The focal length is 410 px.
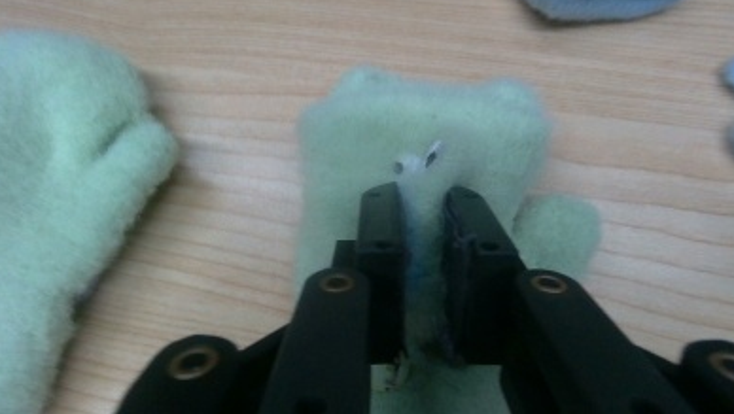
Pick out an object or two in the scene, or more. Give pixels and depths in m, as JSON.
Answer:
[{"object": "fuzzy pale-green fleece mitten", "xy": [422, 146], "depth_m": 0.090}]

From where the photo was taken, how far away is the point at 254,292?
0.120m

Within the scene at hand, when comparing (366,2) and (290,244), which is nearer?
(290,244)

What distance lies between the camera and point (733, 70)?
13.4 cm

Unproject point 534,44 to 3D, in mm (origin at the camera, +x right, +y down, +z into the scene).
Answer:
(62, -60, 150)

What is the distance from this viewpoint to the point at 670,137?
5.12 inches

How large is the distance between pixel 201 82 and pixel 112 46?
0.045 meters

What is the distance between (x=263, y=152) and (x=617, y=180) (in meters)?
0.114

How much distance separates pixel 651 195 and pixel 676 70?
0.053 m

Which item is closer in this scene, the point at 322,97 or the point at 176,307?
the point at 176,307

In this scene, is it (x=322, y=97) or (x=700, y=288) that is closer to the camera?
(x=700, y=288)

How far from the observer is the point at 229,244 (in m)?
0.126

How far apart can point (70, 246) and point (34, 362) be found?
2.8 cm

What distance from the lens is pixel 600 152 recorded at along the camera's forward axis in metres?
0.130

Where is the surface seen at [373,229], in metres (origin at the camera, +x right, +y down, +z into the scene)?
(0.001, 0.004, 0.075)

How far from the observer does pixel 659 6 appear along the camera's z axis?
0.475 feet

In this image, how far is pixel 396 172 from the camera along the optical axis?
9.2cm

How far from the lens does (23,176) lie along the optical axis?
11.5 cm
